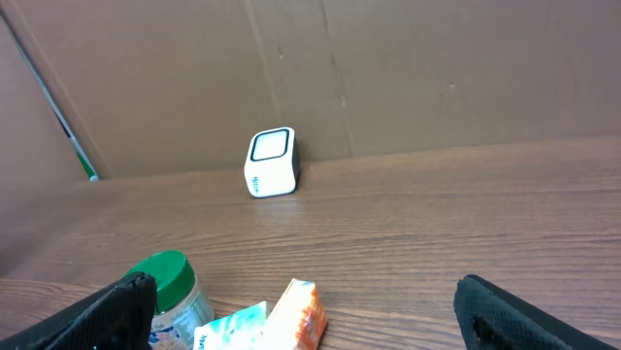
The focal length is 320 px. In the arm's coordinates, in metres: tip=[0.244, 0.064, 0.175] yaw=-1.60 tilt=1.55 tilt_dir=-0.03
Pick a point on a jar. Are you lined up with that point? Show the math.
Jar: at (184, 310)
Spot straight below the gripper: below the picture
Offset right in the picture ≈ -0.144 m
Offset up in the picture ≈ 0.131 m
Picture right, in the arm's axes = (cos(yaw), sin(yaw)) = (cos(-1.60), sin(-1.60)) = (-0.029, -1.000)
Picture up, in the arm's axes = (-sin(yaw), cos(yaw)) = (1.000, -0.029)
Move = offset right × picture right + offset up × picture up = -0.144 × (-0.029, -1.000) + 0.131 × (1.000, -0.029) = (0.135, 0.140) m
New position = tip + move = (0.244, 0.064) + (0.135, 0.140) = (0.379, 0.204) m
Length of the move = √(0.135² + 0.140²) = 0.194 m
Lined up (within 0.02 m)? 0.194 ≥ 0.02, so no
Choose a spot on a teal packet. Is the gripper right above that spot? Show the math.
Teal packet: at (231, 333)
Spot straight below the gripper: below the picture
Offset right in the picture ≈ -0.107 m
Offset up in the picture ≈ 0.120 m
Picture right, in the arm's axes = (cos(yaw), sin(yaw)) = (cos(-1.60), sin(-1.60)) = (-0.029, -1.000)
Picture up, in the arm's axes = (-sin(yaw), cos(yaw)) = (1.000, -0.029)
Move = offset right × picture right + offset up × picture up = -0.107 × (-0.029, -1.000) + 0.120 × (1.000, -0.029) = (0.123, 0.104) m
New position = tip + move = (0.244, 0.064) + (0.123, 0.104) = (0.367, 0.168) m
Length of the move = √(0.123² + 0.104²) = 0.161 m
Lined up (within 0.02 m)? 0.161 ≥ 0.02, so no
